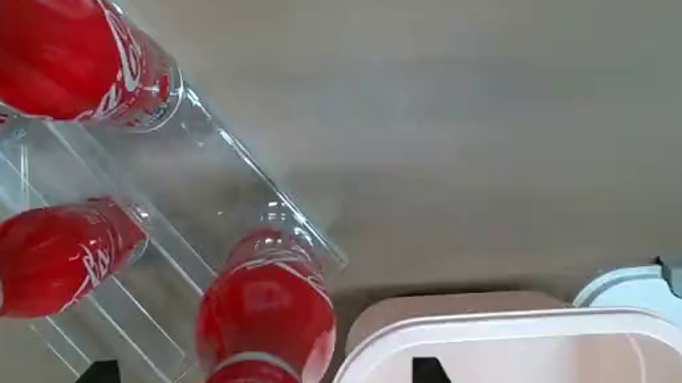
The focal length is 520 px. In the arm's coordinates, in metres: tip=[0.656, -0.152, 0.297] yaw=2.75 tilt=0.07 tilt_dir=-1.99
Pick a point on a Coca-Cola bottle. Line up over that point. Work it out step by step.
Coca-Cola bottle: at (258, 366)
Where the gripper would land: (270, 363)
Offset right in the picture ≈ -0.002 m
Offset up in the picture ≈ 0.012 m
Picture right, in the arm's axes = (cos(yaw), sin(yaw)) = (cos(2.75), sin(2.75)) = (-0.924, 0.382)
Picture up, in the arm's axes = (-sin(yaw), cos(yaw)) = (-0.382, -0.924)
Move = offset right · picture right + offset up · picture up = -0.002 · (-0.924, 0.382) + 0.012 · (-0.382, -0.924) = (-0.003, -0.012) m
Target = tip + move = (0.656, -0.152) + (-0.003, -0.012) = (0.653, -0.164) m
Length of the move = √((-0.003)² + (-0.012)²) = 0.012 m
Lined up already (within 0.02 m)? 0.012 < 0.02, so yes
